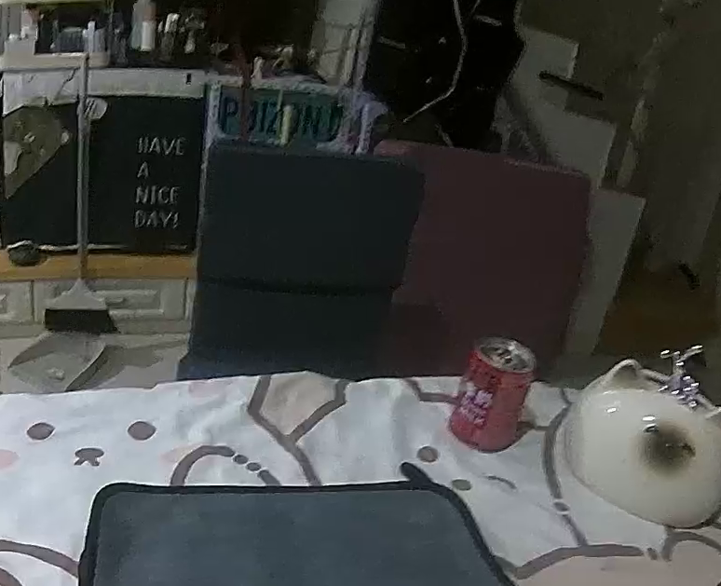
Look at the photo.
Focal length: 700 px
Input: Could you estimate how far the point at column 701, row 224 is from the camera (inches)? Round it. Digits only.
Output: 119
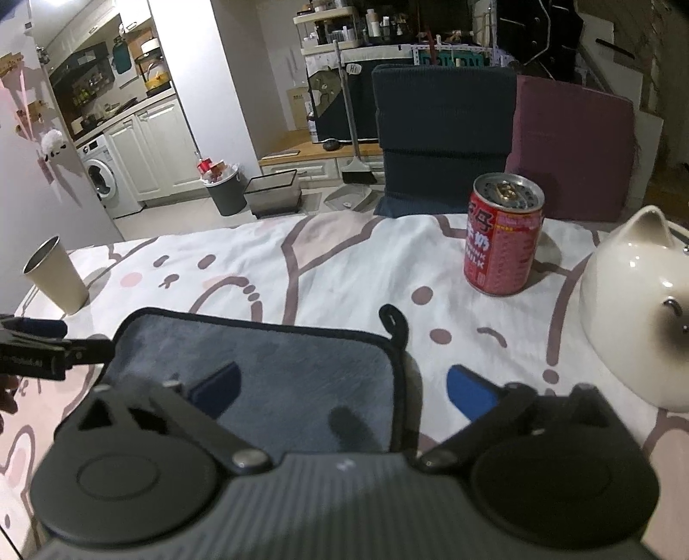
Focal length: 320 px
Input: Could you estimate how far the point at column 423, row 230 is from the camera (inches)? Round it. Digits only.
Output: 13
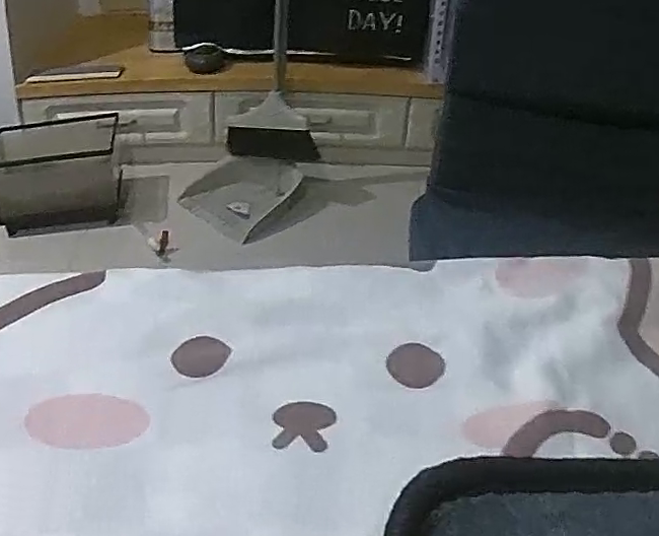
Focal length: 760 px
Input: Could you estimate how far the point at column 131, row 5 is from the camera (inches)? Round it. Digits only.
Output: 86
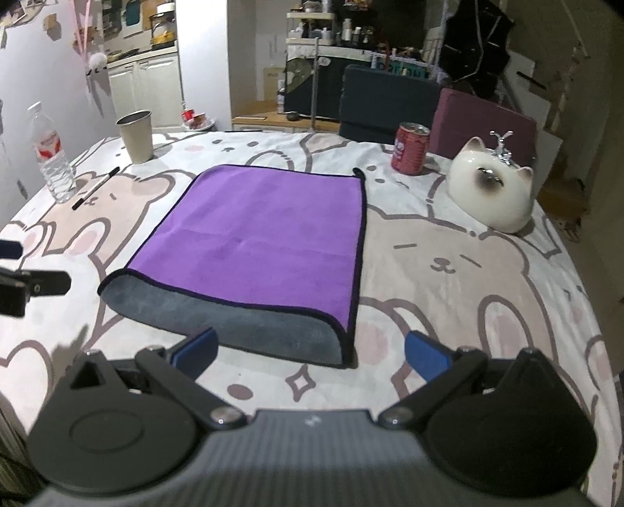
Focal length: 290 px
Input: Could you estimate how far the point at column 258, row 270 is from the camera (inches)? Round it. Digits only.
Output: 13
